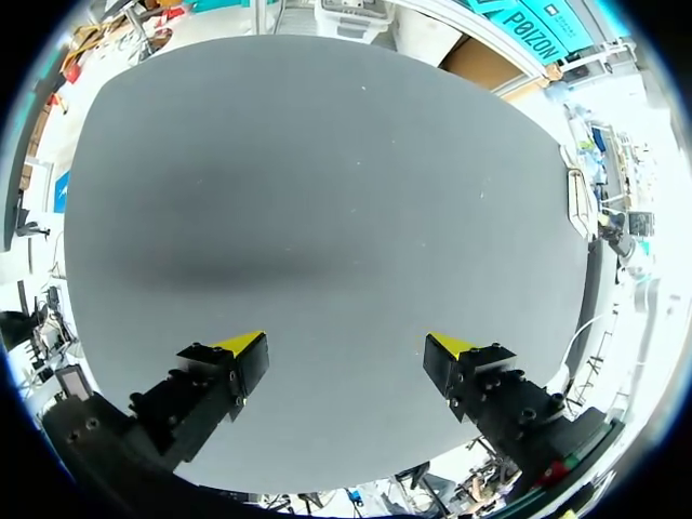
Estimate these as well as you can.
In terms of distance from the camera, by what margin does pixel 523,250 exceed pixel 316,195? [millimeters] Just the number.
84
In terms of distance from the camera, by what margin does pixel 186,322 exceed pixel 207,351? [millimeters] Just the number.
109
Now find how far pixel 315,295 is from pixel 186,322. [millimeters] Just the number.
137
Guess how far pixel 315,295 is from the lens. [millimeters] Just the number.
212
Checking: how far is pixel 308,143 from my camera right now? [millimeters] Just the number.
198
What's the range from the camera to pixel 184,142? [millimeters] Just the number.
166
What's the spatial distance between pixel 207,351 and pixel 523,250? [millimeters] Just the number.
409
